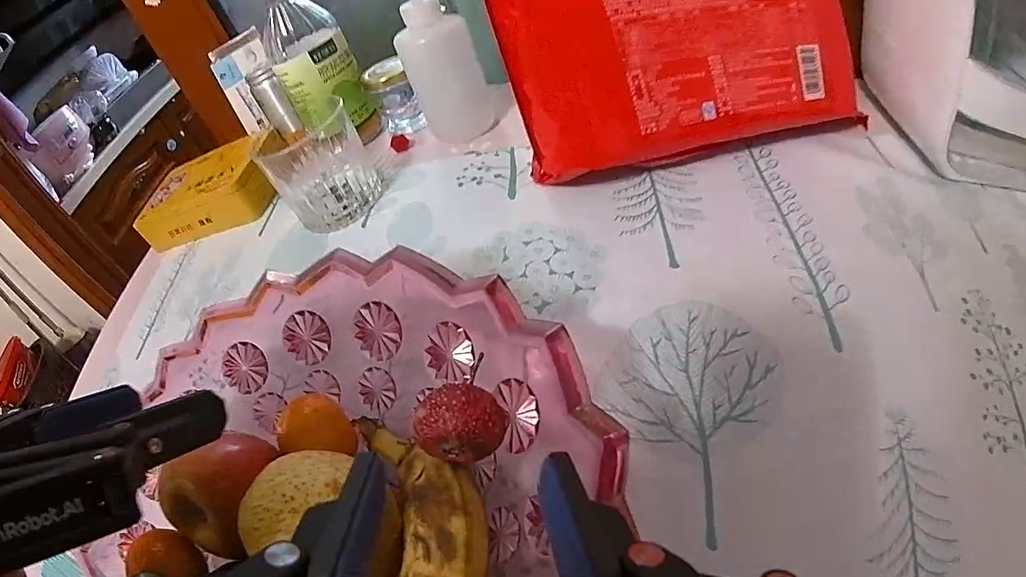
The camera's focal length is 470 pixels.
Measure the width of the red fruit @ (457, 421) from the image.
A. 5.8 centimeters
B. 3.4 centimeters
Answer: B
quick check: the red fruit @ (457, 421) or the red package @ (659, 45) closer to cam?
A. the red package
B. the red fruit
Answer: B
